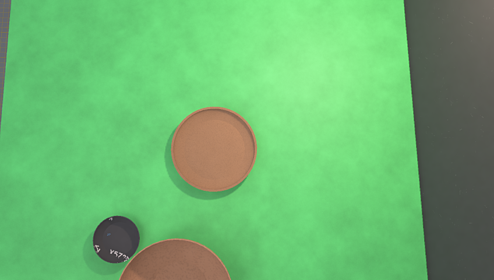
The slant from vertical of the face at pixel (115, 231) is 90°.
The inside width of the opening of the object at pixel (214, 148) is 0.14 m.
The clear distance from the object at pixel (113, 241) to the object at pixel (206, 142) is 0.10 m.
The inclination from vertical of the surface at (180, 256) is 57°.
